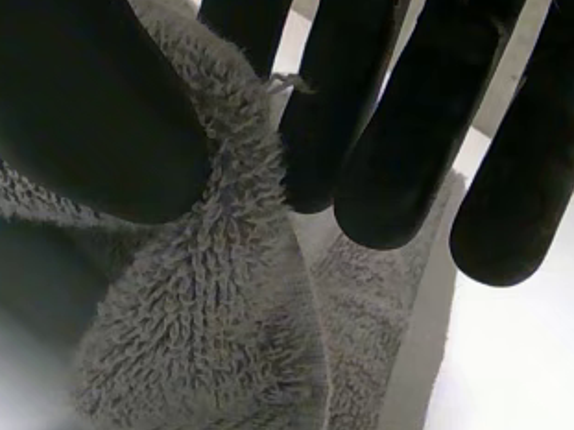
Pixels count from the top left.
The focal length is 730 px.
**please estimate depth for point column 514, row 399
Answer in a sentence.**
The depth is 301 millimetres.

**Does the camera see point column 11, row 381 from a shorter distance than point column 552, row 377? Return a boolean.**
True

**Guess how far point column 440, row 421 is from the lens. Tell me briefly.**
Depth: 266 millimetres.

**how far away is point column 543, row 277 from the camera in this shot
Tell me briefly.**
Maybe 433 millimetres.

